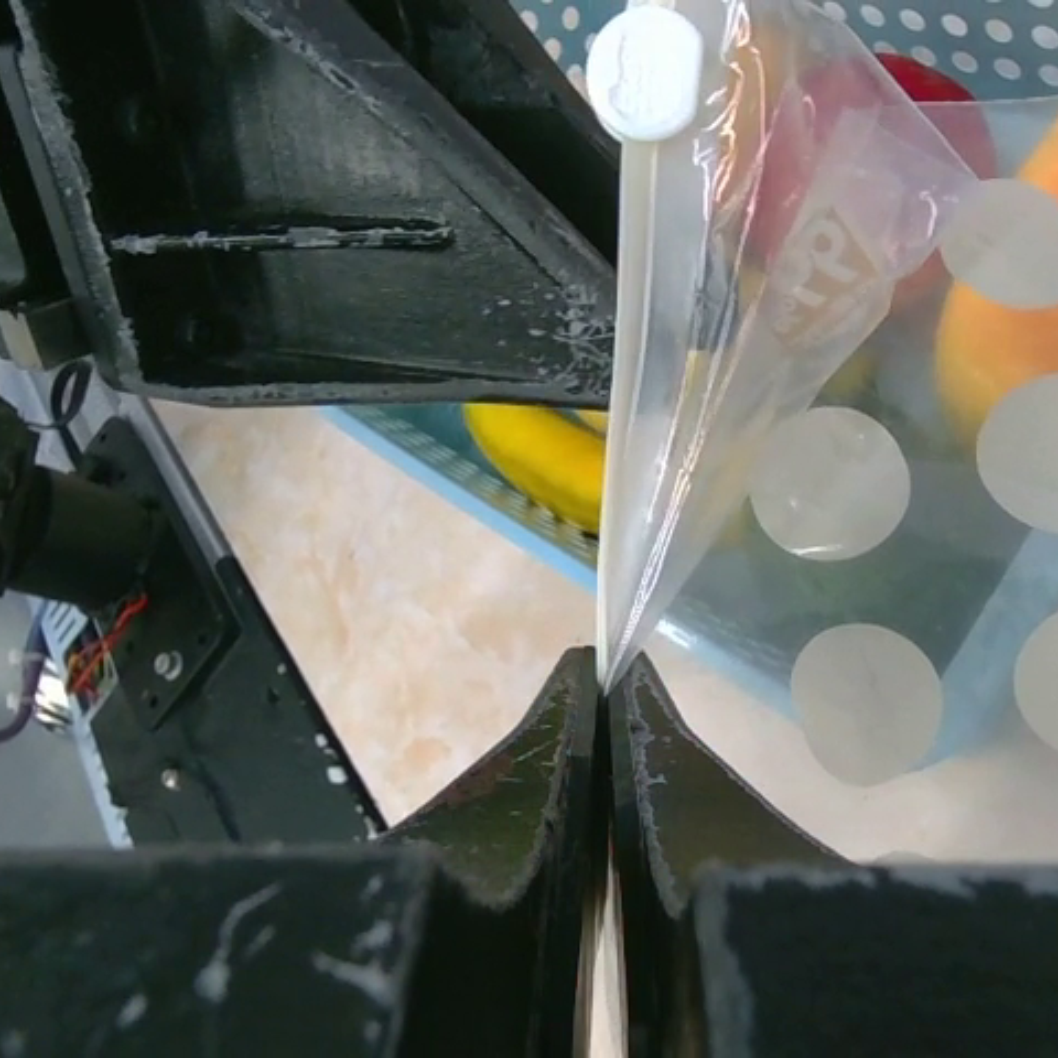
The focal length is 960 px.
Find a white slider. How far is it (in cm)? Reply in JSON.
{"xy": [646, 67], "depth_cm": 12.0}
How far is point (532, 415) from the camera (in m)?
0.34
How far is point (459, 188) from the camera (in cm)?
12.5
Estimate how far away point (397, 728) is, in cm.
38.0
